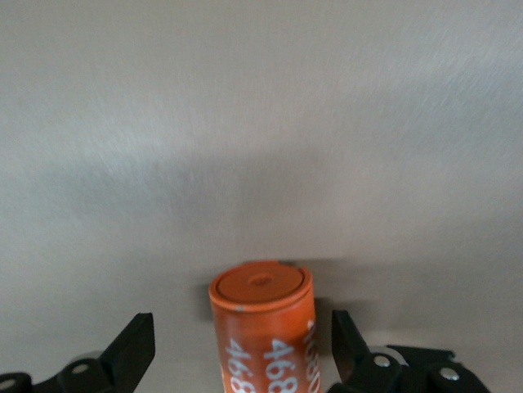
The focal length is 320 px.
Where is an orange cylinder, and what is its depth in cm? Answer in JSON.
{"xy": [262, 300], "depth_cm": 12.5}
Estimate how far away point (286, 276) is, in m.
0.142
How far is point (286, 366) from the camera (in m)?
0.124
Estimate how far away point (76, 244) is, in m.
0.171
